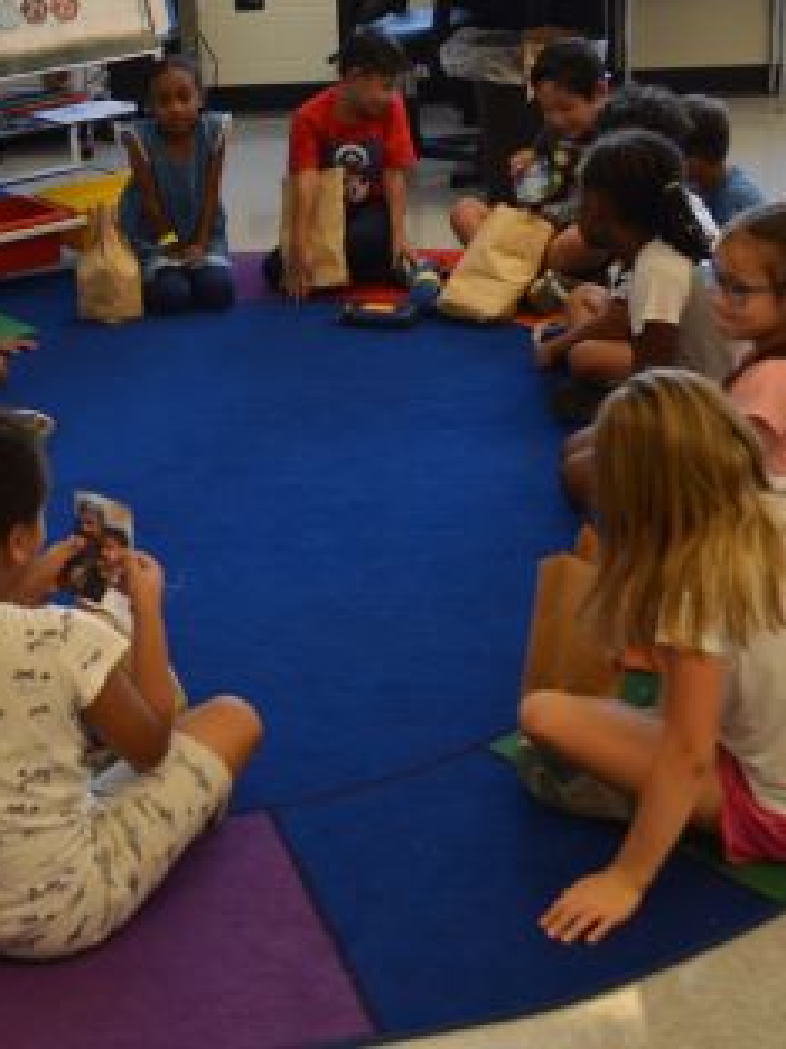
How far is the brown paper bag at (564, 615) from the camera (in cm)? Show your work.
Endpoints: (588, 527), (591, 695)
True size ≈ 23.0 cm
Apparent size = √((591 − 588)² + (695 − 527)²) = 168 px
Focal length ≈ 1830 px
Distance from the camera = focal length × true size ÷ apparent size = 1830 × 23.0 ÷ 168 = 250.5 cm
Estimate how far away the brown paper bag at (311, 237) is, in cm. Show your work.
Endpoints: (310, 170), (315, 290)
True size ≈ 31.7 cm
Apparent size = √((315 − 310)² + (290 − 170)²) = 120 px
Distance from the camera = focal length × true size ÷ apparent size = 1830 × 31.7 ÷ 120 = 483.4 cm
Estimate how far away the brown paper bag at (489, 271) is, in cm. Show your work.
Endpoints: (528, 210), (465, 321)
True size ≈ 31.5 cm
Apparent size = √((528 − 465)² + (321 − 210)²) = 128 px
Distance from the camera = focal length × true size ÷ apparent size = 1830 × 31.5 ÷ 128 = 450.4 cm
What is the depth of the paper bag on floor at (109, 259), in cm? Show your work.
Endpoints: (106, 208), (111, 324)
True size ≈ 30.7 cm
Apparent size = √((111 − 106)² + (324 − 208)²) = 116 px
Distance from the camera = focal length × true size ÷ apparent size = 1830 × 30.7 ÷ 116 = 484.3 cm
